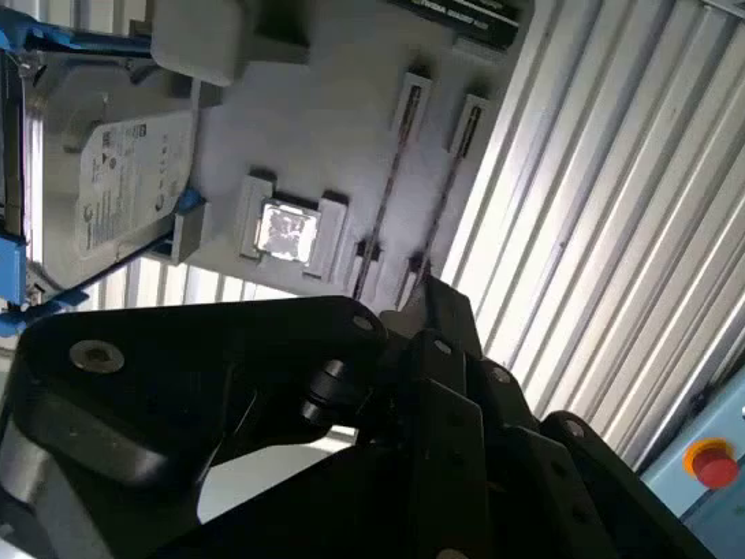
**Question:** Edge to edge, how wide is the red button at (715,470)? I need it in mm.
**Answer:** Approximately 32 millimeters.

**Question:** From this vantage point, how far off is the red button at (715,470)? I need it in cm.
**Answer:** Approximately 40.7 centimeters.

